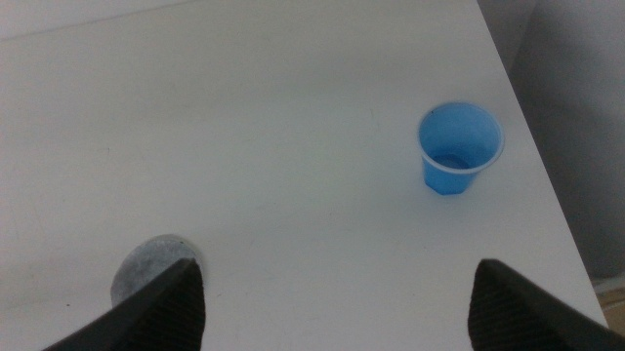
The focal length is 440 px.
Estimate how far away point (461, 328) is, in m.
0.376
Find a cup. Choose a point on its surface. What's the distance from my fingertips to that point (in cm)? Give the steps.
Where the fingertips would meet: at (333, 296), depth ≈ 11.9 cm
Cup: at (459, 146), depth ≈ 42.6 cm
Forward = object depth − fingertip depth = 42.6 − 11.9 = 30.7 cm
Right of the fingertips ≈ 14.0 cm
Down from the fingertips ≈ -6.2 cm
Straight-line distance = √(forward² + right² + down²) = √(30.7² + 14.0² + (-6.2)²) = 34.3 cm
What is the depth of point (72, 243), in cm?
46.0
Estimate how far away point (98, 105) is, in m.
0.545
